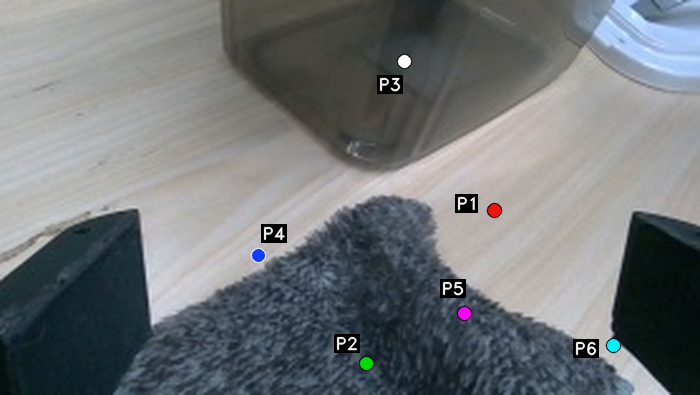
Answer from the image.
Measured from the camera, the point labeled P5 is 15 centimetres away.
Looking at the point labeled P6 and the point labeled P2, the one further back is the point labeled P6.
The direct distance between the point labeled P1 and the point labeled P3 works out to 8 centimetres.
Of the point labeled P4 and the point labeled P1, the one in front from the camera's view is the point labeled P4.
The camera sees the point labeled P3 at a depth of 21 centimetres.
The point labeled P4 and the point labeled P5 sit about 9 centimetres from each other.
